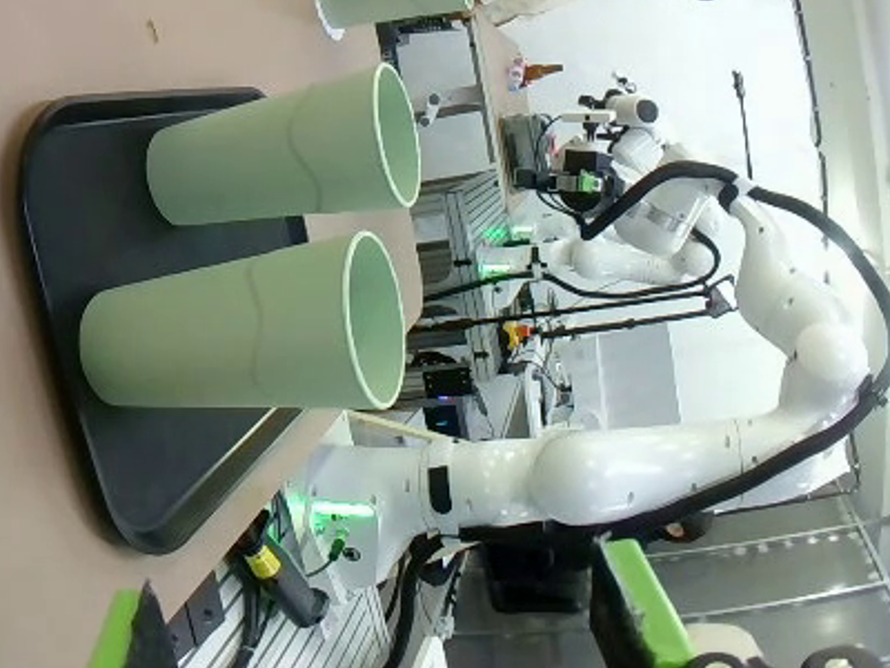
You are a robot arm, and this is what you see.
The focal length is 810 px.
the cup seen at (297, 328) span across - 3 inches
more remote of the tray seen at (159, 466) and the cup seen at (297, 328) - the tray
the cup seen at (297, 328) longest dimension - 7 inches
